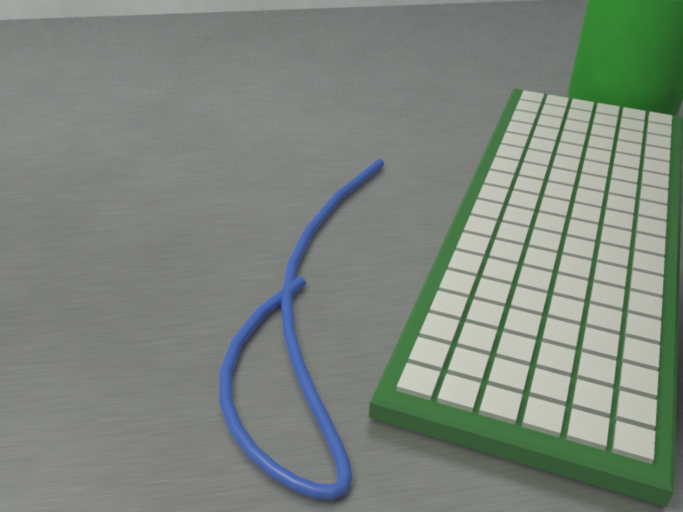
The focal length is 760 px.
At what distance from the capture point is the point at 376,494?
317 millimetres

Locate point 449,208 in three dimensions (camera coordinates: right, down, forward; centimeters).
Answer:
(7.0, -3.1, 49.3)

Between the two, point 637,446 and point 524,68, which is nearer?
point 637,446

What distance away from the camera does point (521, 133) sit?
54.1 cm

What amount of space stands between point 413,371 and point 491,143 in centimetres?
23.7

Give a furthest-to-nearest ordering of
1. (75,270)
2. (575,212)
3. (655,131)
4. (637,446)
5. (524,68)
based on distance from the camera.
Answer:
(524,68) → (655,131) → (575,212) → (75,270) → (637,446)

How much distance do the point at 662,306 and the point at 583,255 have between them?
0.166 ft

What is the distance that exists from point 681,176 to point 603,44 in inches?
5.14

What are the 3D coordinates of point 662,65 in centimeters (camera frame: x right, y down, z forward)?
(23.8, -14.2, 56.6)

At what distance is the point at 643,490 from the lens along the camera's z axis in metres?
0.313

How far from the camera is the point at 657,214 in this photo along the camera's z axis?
0.461m

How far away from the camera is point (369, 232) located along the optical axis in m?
0.469

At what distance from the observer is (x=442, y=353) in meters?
0.361

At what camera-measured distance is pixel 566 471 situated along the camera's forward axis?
32.2 centimetres

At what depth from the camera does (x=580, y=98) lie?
2.004 ft

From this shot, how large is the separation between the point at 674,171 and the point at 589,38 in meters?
0.140

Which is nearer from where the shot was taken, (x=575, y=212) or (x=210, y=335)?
(x=210, y=335)

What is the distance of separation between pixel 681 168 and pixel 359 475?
329mm

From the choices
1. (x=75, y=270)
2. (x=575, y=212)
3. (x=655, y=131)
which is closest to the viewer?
(x=75, y=270)

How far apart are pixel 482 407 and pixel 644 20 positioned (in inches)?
13.98

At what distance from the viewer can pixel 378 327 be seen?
0.400 m

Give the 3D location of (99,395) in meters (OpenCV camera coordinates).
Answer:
(-0.114, 0.065, 0.358)
